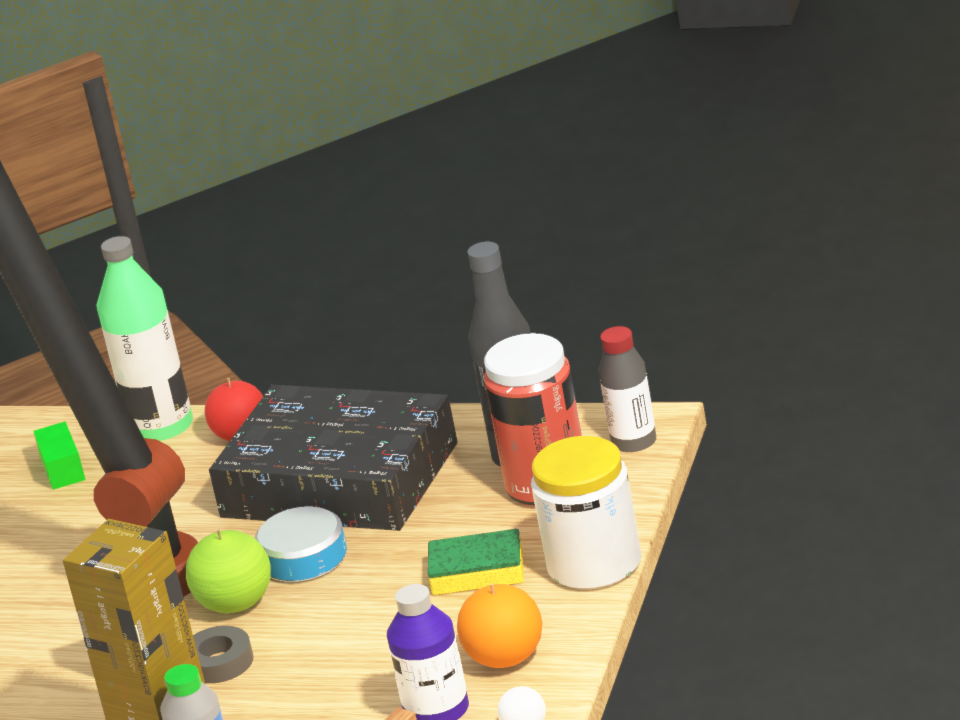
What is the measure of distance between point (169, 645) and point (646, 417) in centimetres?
58.3

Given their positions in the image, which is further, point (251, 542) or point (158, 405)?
point (158, 405)

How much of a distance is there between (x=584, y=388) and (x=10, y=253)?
2220 mm

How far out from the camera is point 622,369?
133.83 inches

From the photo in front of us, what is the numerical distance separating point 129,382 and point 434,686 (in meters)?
0.640

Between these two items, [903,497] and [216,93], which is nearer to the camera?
[903,497]

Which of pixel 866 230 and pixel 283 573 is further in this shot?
pixel 866 230

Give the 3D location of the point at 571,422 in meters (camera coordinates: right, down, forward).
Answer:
(0.087, 0.059, 3.353)

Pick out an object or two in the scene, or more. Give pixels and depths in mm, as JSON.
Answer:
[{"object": "bottle", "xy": [625, 392], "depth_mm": 3408}, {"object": "jar", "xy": [528, 405], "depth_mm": 3321}]

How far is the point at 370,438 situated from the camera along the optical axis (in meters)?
3.434

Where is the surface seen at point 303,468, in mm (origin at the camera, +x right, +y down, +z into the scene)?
(-170, 105, 3407)

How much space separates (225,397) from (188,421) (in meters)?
0.086

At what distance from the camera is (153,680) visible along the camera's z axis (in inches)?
121.35

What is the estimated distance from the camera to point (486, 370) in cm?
333.8

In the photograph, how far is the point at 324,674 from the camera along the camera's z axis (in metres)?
3.207

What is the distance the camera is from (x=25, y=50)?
19.230 ft

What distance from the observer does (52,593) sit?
339.8 cm

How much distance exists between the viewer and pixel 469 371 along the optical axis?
17.862 feet
